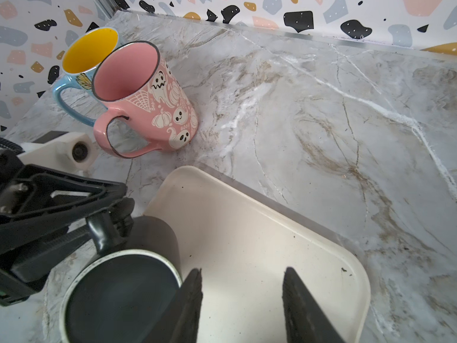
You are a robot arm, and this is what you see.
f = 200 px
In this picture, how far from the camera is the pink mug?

Estimated at 0.234 m.

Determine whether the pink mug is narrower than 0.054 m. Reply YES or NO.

NO

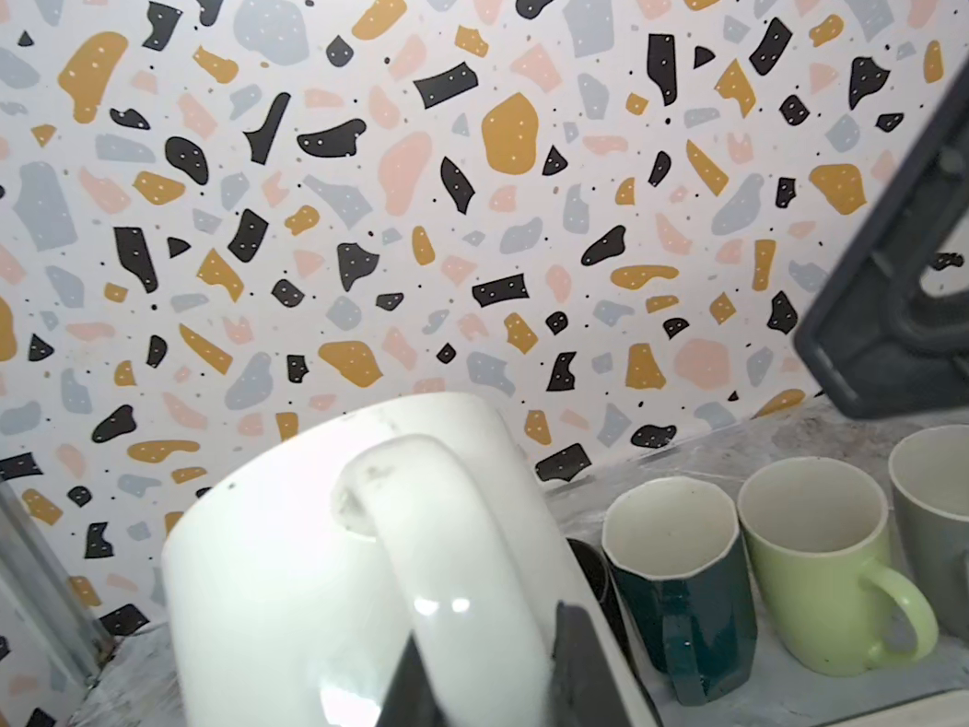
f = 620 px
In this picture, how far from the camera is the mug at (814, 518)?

Estimated at 0.409 m.

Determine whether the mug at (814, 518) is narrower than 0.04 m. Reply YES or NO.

NO

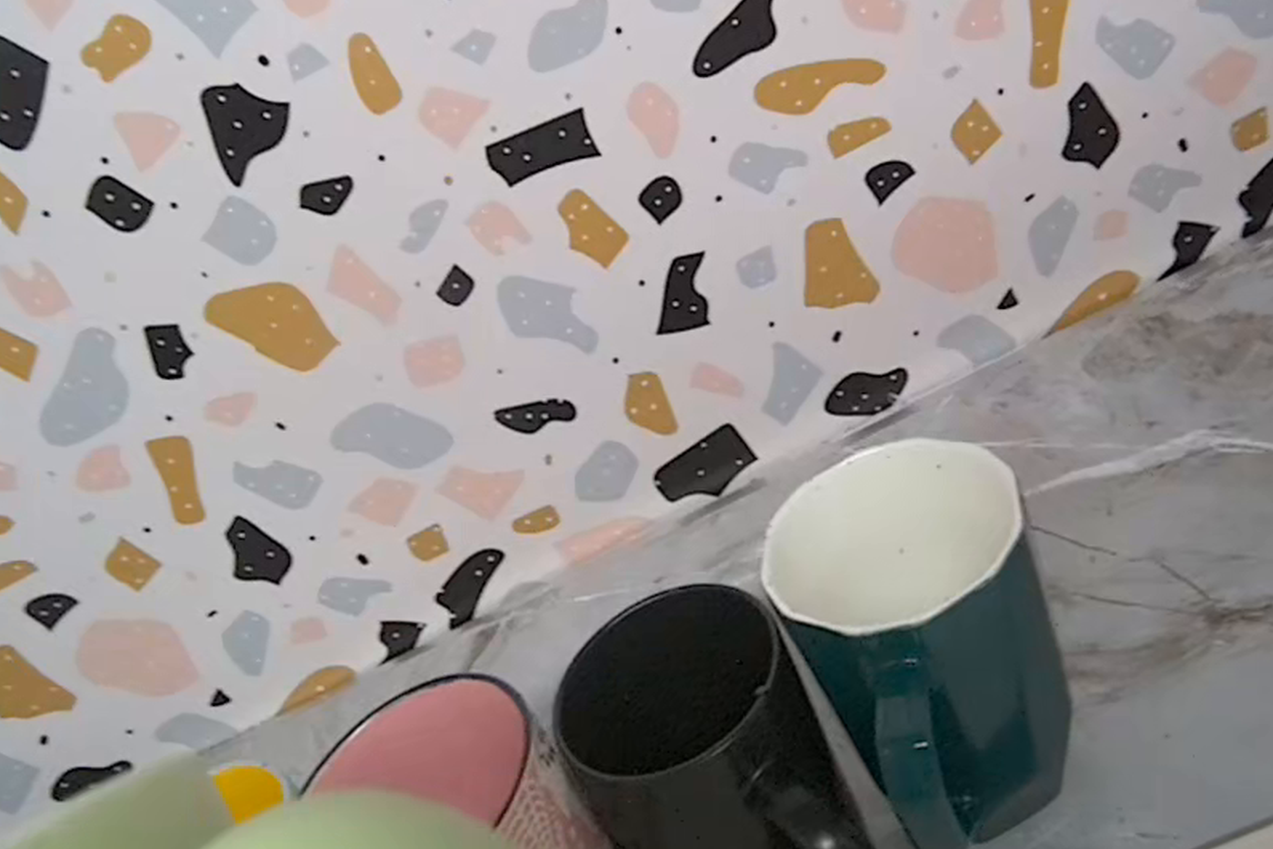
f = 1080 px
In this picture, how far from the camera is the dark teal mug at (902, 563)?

Estimated at 0.375 m.

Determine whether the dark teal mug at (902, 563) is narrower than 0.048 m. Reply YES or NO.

NO

